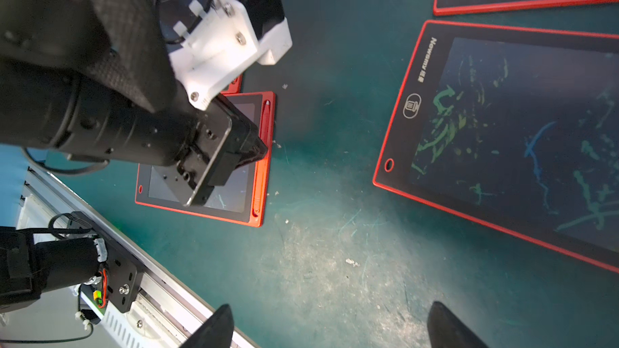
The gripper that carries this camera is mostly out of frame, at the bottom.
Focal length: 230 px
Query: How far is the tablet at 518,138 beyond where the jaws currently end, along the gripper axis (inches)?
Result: 4.4 in
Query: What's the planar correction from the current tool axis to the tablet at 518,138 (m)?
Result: 0.148 m to the right, then 0.042 m up
